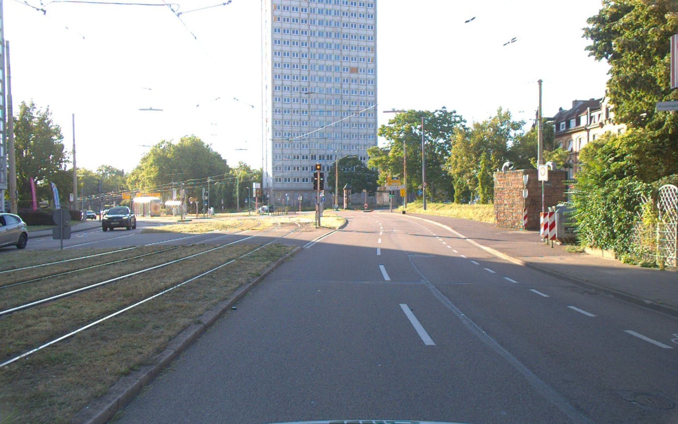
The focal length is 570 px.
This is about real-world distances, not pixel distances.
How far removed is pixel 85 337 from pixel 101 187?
66.6 m

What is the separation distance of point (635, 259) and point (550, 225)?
17.9 ft

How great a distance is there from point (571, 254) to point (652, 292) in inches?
314

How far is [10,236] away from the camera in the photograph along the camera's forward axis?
2259 centimetres

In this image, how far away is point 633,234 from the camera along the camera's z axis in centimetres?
1618

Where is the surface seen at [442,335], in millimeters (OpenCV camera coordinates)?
(1248, 1542, 7250)

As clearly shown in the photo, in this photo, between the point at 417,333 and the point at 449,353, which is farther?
the point at 417,333

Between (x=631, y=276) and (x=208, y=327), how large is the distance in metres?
10.1

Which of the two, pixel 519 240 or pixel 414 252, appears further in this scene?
pixel 519 240

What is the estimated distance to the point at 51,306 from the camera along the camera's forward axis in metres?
8.33

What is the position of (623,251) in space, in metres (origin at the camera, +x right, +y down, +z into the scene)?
(8.04, 1.17, 16.42)

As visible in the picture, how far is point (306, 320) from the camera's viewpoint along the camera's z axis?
26.7 ft

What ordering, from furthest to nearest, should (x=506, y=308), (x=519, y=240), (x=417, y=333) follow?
(x=519, y=240) > (x=506, y=308) > (x=417, y=333)

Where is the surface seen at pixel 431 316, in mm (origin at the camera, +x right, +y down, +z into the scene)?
(1309, 1543, 8556)

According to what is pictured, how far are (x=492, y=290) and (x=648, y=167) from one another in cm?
1095

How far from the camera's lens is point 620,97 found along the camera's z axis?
2219 cm

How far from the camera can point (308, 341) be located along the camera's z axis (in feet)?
22.1

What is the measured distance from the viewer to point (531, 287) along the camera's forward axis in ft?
39.7

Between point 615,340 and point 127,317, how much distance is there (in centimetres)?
620

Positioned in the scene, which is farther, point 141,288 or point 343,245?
point 343,245

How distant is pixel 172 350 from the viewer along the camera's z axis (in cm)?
594

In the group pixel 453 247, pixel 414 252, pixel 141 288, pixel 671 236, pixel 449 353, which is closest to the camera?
pixel 449 353

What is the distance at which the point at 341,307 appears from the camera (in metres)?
9.22
